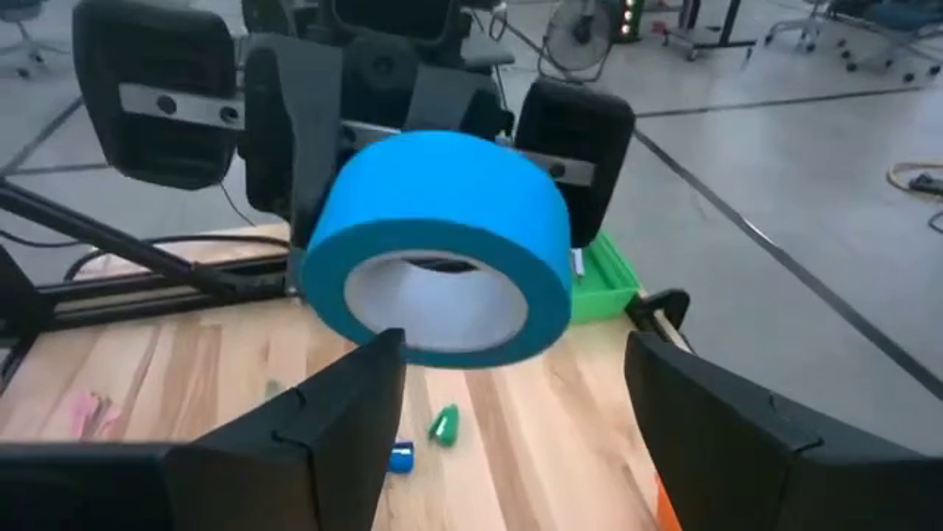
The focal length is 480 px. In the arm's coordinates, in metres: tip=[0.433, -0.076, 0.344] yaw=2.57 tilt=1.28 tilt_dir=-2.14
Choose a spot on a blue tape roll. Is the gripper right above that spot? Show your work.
Blue tape roll: at (439, 196)
Going straight down, the gripper lands at: (518, 348)
Error right in the picture ≈ -0.017 m
Error up in the picture ≈ 0.001 m
Picture right, in the arm's axes = (cos(yaw), sin(yaw)) = (cos(2.57), sin(2.57)) = (-0.841, 0.541)
Picture up, in the arm's axes = (-sin(yaw), cos(yaw)) = (-0.541, -0.841)
Move = error right * picture right + error up * picture up = -0.017 * (-0.841, 0.541) + 0.001 * (-0.541, -0.841) = (0.014, -0.010) m
Target = tip + move = (0.433, -0.076) + (0.014, -0.010) = (0.447, -0.086) m
Length of the move = sqrt(0.014^2 + (-0.010)^2) = 0.017 m
Lined up (within 0.02 m)? 0.017 < 0.02, so yes
